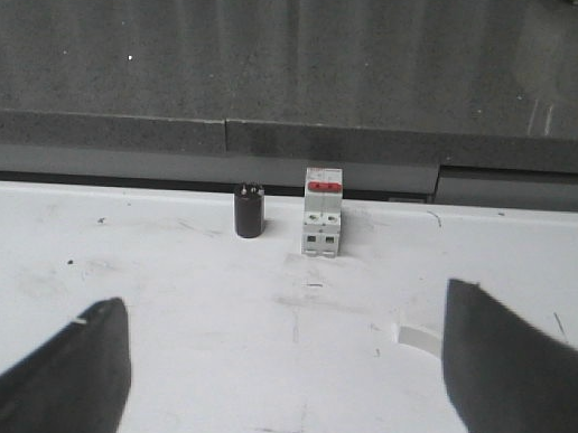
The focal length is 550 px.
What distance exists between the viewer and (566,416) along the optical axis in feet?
0.245

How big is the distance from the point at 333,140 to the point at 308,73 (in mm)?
131

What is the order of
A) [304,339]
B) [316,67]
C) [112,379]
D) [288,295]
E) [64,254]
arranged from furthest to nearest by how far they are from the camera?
[316,67] → [64,254] → [288,295] → [304,339] → [112,379]

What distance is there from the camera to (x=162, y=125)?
56.0 centimetres

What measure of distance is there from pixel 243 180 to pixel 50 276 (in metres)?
0.218

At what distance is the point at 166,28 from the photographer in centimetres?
76.0

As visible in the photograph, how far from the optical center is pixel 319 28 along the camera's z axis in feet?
2.536

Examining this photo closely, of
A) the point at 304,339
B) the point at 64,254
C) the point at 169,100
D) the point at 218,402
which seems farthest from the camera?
the point at 169,100

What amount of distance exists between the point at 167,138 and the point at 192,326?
0.676 ft

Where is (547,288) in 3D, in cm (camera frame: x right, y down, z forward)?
(23.5, 6.5, 51.4)

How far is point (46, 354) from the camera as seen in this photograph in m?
0.090

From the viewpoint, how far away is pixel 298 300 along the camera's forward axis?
0.494 meters

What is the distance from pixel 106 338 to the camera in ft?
0.336

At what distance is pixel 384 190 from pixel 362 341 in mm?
206

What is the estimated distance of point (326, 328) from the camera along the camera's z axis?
0.471m

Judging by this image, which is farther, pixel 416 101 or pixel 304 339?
pixel 416 101

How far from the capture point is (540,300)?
1.646 ft

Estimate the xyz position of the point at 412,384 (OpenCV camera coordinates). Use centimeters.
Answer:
(9.4, 12.7, 43.2)

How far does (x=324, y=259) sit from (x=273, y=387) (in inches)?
5.85

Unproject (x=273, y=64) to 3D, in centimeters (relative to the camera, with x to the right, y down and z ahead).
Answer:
(-1.9, -18.7, 66.8)

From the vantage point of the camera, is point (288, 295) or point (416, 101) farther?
point (416, 101)

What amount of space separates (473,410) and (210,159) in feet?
1.675

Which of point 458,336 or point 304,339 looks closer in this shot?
point 458,336
